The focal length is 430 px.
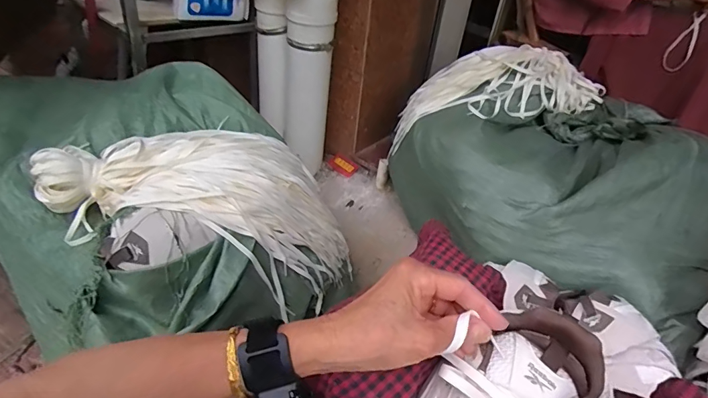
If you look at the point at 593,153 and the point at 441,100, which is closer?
the point at 593,153

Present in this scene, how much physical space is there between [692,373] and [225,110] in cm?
92.1

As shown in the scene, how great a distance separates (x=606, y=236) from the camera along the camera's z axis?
0.721 meters

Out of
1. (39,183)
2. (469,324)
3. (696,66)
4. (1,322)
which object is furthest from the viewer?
(696,66)

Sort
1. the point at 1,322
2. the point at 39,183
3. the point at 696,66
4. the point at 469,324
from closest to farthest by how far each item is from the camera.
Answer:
the point at 469,324 < the point at 39,183 < the point at 1,322 < the point at 696,66

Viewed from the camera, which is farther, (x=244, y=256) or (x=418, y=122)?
(x=418, y=122)

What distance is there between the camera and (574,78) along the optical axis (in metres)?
0.942

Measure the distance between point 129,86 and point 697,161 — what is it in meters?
1.035

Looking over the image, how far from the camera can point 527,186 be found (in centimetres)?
74.4

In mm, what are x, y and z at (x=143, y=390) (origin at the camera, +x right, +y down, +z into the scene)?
(-138, 125, 279)

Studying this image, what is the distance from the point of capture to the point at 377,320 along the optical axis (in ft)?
0.997

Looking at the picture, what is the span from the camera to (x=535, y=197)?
737mm

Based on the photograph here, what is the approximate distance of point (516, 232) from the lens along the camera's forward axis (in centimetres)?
73.6

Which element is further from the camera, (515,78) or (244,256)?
(515,78)

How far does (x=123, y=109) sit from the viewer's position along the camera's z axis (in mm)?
729

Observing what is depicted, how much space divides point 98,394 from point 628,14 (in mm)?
1306

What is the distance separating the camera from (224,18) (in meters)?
1.070

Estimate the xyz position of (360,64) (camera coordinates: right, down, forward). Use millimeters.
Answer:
(16, -332, 1054)

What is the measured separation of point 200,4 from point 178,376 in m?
0.986

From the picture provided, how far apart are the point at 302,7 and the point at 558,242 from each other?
2.336 feet

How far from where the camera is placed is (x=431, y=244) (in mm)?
439

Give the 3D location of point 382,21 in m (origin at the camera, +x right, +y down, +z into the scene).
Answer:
(0.068, -0.424, 1.015)

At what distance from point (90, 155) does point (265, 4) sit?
1.839ft
